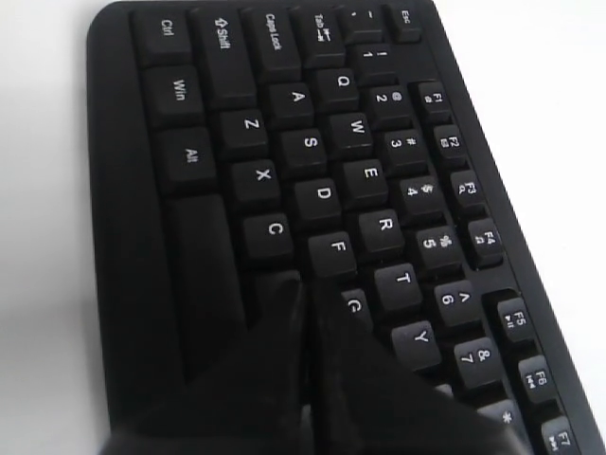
In the image from the wrist camera, what shift lines the gripper up on the keyboard near x=276, y=142?
A: 0.01 m left, then 0.04 m down
B: 0.01 m left, then 0.04 m up
Answer: B: 0.01 m left, then 0.04 m up
what depth is the keyboard near x=276, y=142 at
A: 0.16 m
B: 0.25 m
C: 0.06 m
D: 0.10 m
Answer: A: 0.16 m
